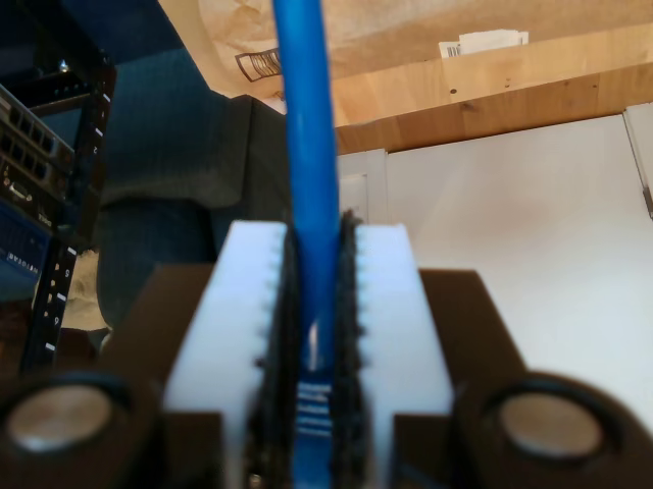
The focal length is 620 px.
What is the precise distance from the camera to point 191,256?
4.044 ft

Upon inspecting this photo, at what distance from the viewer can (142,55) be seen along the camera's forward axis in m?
0.645

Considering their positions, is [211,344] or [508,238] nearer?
[211,344]

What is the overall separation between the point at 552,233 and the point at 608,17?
5.064ft

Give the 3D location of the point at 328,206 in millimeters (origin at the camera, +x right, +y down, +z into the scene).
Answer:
(-1, -6, 106)

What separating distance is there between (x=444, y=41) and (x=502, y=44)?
0.056 meters

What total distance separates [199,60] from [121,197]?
2.402 ft

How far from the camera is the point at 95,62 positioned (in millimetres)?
644

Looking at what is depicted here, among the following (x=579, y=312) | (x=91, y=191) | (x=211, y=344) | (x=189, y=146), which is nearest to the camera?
(x=211, y=344)

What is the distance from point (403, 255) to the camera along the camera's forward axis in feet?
0.329

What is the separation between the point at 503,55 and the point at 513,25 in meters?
0.173

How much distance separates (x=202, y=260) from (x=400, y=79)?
0.676 meters

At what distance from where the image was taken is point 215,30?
0.541m

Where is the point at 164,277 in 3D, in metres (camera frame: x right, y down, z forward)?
(-0.025, 0.005, 0.091)

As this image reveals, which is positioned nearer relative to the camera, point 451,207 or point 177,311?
point 177,311

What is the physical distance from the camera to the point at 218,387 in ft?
0.227

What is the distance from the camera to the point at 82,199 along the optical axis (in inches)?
21.50

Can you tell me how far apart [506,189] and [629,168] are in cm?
39.6

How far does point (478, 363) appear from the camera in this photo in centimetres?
7.4

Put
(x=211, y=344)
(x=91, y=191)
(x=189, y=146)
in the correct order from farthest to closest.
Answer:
(x=189, y=146), (x=91, y=191), (x=211, y=344)

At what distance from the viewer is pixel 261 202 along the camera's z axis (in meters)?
1.423

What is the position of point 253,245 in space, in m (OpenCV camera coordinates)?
(-0.013, 0.000, 0.101)

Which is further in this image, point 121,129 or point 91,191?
point 121,129
